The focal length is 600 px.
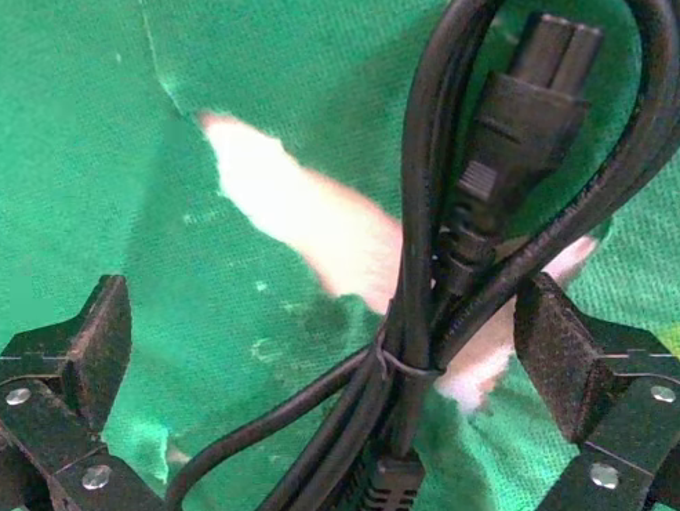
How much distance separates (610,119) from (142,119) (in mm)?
123

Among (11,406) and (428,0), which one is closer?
(11,406)

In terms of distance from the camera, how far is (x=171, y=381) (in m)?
0.210

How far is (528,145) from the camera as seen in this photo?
130 mm

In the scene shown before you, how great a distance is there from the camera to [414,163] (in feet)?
0.443

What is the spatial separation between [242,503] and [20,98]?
165 mm

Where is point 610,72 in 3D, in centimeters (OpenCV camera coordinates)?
(6.1, -4.1, 14.2)

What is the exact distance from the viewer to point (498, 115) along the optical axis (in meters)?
0.130

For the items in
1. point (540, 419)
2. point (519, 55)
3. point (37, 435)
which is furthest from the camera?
point (540, 419)

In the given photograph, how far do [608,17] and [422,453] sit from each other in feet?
0.452

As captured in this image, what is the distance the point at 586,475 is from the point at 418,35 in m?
0.105

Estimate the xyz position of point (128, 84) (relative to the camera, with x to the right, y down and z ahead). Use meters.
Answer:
(-0.060, -0.049, 0.167)

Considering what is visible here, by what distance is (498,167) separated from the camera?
0.134m

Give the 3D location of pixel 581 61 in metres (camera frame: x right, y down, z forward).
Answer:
(0.047, -0.038, 0.123)

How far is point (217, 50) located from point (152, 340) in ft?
0.331

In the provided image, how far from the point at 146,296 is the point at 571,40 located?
0.144m

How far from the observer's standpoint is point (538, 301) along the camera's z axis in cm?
14.8

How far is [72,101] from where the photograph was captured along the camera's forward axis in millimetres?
171

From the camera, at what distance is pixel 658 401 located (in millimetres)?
107

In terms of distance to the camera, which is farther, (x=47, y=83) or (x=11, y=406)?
(x=47, y=83)

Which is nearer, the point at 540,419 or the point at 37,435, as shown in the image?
the point at 37,435

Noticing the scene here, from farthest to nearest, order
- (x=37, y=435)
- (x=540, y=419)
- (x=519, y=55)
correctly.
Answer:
(x=540, y=419) > (x=519, y=55) > (x=37, y=435)

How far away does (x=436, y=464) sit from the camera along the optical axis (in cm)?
20.2
